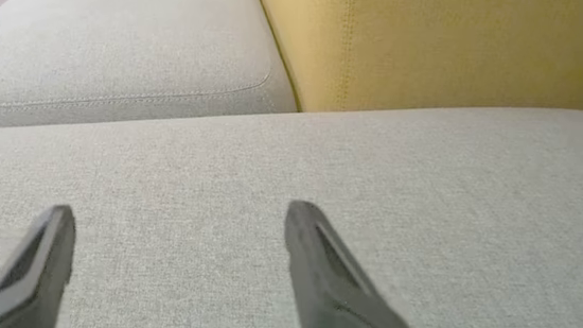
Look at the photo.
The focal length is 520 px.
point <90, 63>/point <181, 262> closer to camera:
point <181, 262>
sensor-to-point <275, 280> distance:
28.1 cm
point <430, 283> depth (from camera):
29.1 cm
